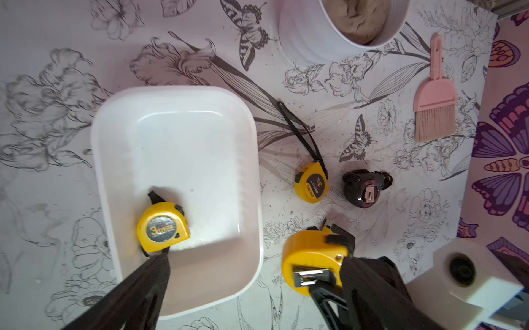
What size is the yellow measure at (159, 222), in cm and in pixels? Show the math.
Physical span ≈ 7.1 cm
Opposite edges: (150, 192), (168, 247)
Span in the image = sqrt((168 - 150)^2 + (247 - 192)^2) = 58 px
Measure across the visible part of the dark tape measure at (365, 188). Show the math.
Physical span ≈ 6.0 cm
Opposite edges: (363, 207), (368, 171)
Span in the image = sqrt((368 - 363)^2 + (207 - 171)^2) = 36 px
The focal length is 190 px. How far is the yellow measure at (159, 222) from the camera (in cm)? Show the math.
Distance from the camera = focal length * physical span / span in the image = 190 * 7.1 / 58 = 23.3 cm
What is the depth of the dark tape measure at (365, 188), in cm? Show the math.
Distance from the camera = focal length * physical span / span in the image = 190 * 6.0 / 36 = 31.7 cm
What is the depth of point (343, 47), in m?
0.19
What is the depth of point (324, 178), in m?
0.30
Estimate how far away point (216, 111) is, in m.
0.26
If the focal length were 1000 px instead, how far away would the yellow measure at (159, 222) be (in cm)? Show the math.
Distance from the camera = focal length * physical span / span in the image = 1000 * 7.1 / 58 = 122.4 cm
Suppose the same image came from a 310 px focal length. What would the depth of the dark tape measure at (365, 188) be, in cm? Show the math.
Distance from the camera = focal length * physical span / span in the image = 310 * 6.0 / 36 = 51.7 cm
